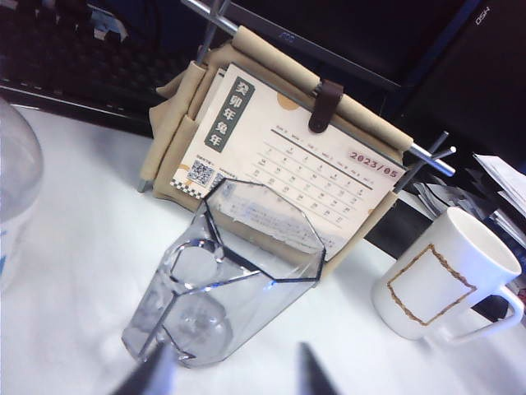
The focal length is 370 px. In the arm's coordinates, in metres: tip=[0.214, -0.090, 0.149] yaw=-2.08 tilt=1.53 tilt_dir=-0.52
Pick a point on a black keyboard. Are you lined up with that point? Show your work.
Black keyboard: pixel (73, 73)
Going straight down, the gripper lands: below the image
Offset right in the image ≈ -0.163 m
Offset up in the image ≈ 0.308 m
Image right, in the arm's axes = (cos(yaw), sin(yaw)) = (cos(-2.08), sin(-2.08)) = (-0.487, -0.873)
Image up, in the arm's axes = (-sin(yaw), cos(yaw)) = (0.873, -0.487)
Move = offset right · image right + offset up · image up = -0.163 · (-0.487, -0.873) + 0.308 · (0.873, -0.487) = (0.348, -0.008) m
New position = tip + move = (0.214, -0.090) + (0.348, -0.008) = (0.562, -0.098) m
Distance to move = √(0.348² + (-0.008)²) = 0.348 m
Lined up (within 0.02 m)? 0.348 ≥ 0.02, so no
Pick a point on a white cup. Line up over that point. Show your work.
White cup: pixel (436, 281)
Going straight down, the gripper lands: below the image
Offset right in the image ≈ 0.219 m
Offset up in the image ≈ 0.199 m
Image right, in the arm's axes = (cos(yaw), sin(yaw)) = (cos(-2.08), sin(-2.08)) = (-0.487, -0.873)
Image up, in the arm's axes = (-sin(yaw), cos(yaw)) = (0.873, -0.487)
Move = offset right · image right + offset up · image up = 0.219 · (-0.487, -0.873) + 0.199 · (0.873, -0.487) = (0.067, -0.288) m
New position = tip + move = (0.214, -0.090) + (0.067, -0.288) = (0.281, -0.378) m
Distance to move = √(0.067² + (-0.288)²) = 0.296 m
Lined up already (within 0.02 m)? 0.296 ≥ 0.02, so no
